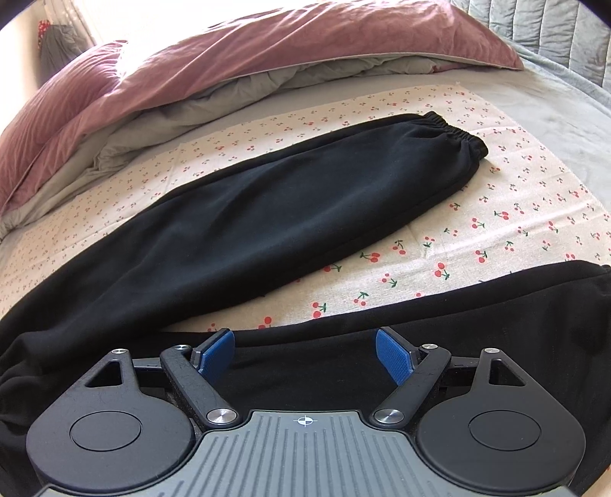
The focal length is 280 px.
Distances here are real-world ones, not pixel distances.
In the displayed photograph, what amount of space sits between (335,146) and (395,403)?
1.106 ft

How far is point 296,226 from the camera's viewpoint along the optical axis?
0.268m

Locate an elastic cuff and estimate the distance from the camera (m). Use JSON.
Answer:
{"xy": [458, 133], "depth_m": 0.309}

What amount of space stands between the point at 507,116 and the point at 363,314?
1.484ft

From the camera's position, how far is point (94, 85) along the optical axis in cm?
43.5

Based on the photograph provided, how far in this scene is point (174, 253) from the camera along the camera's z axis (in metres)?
0.278

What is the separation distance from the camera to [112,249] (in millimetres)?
313

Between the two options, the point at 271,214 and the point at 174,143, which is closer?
the point at 271,214

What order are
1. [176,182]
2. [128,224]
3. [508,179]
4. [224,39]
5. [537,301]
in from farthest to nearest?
[224,39] → [176,182] → [128,224] → [508,179] → [537,301]

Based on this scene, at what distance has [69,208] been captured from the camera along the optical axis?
0.469 m

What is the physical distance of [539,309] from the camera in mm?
168

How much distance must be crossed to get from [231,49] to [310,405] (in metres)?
0.609

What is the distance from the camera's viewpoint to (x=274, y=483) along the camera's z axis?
3.8 centimetres

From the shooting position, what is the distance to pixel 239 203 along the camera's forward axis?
1.003 feet

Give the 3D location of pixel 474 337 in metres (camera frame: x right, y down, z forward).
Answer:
(0.119, 0.052, 0.174)

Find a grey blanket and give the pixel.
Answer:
(565, 107)

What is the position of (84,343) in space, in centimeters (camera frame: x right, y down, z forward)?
(-21.1, 7.5, 20.3)

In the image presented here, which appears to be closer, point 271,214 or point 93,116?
point 271,214

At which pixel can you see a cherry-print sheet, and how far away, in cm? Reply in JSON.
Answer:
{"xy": [496, 229], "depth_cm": 23.3}

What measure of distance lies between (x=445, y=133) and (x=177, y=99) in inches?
19.45
